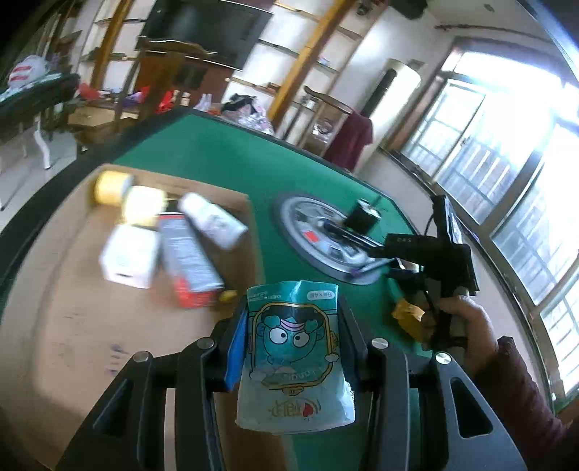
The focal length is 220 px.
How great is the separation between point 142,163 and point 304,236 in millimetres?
290

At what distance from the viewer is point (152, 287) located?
0.542 ft

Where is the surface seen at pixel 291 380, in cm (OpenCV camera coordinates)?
(0.0, 5.5, 8.1)

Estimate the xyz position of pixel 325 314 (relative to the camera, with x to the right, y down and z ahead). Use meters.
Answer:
(0.016, 0.031, 0.098)

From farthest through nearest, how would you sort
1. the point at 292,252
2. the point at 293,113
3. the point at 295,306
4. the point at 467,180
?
the point at 293,113 → the point at 467,180 → the point at 292,252 → the point at 295,306

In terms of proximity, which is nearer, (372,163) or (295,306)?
(295,306)

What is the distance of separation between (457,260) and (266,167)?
0.405 m

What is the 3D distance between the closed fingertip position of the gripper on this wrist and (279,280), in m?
0.122

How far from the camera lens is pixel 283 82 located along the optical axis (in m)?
1.696

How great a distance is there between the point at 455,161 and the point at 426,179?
0.323 meters

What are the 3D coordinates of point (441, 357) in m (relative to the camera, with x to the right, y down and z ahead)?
(0.056, 0.041, 0.061)

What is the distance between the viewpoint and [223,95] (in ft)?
5.637

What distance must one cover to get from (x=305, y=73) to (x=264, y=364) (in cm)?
225.7

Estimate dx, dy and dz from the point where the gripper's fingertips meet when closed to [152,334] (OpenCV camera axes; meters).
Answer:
(-0.108, 0.033, 0.009)

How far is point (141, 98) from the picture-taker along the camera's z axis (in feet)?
4.560

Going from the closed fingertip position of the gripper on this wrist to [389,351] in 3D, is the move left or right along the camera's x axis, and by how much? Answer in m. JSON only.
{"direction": "right", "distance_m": 0.036}

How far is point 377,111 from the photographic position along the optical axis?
1.587m

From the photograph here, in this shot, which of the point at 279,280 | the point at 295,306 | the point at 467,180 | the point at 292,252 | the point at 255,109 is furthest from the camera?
the point at 255,109

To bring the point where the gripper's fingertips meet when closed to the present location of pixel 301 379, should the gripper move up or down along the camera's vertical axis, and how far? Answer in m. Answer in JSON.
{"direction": "down", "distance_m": 0.020}

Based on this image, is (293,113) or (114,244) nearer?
(114,244)

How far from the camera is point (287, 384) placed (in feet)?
0.261

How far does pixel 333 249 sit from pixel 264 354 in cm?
27.5

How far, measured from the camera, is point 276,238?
306mm

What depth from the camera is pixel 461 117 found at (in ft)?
4.152

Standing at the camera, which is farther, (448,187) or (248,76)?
(248,76)

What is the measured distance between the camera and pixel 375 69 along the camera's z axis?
153.0 centimetres

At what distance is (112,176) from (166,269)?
0.135 metres
